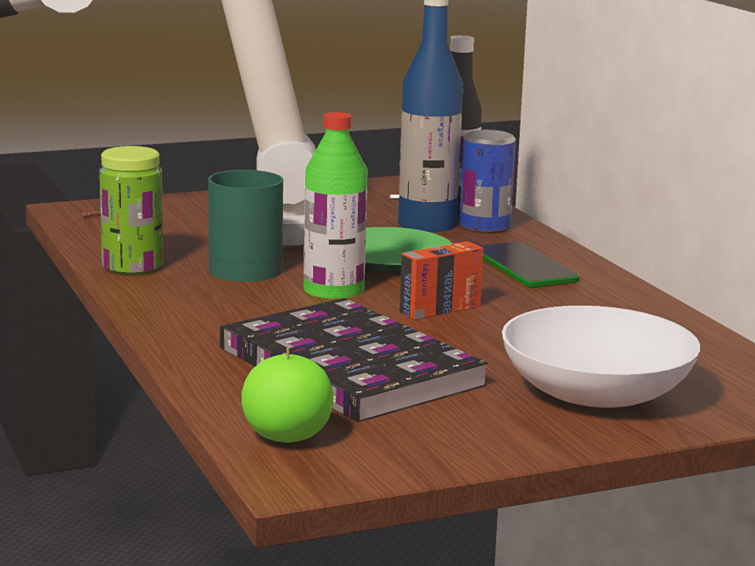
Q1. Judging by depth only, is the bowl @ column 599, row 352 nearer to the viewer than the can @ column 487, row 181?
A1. Yep

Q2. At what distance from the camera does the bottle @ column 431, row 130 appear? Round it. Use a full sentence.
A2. The bottle @ column 431, row 130 appears at a camera distance of 2.0 m.

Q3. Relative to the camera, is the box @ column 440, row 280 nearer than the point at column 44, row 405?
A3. Yep

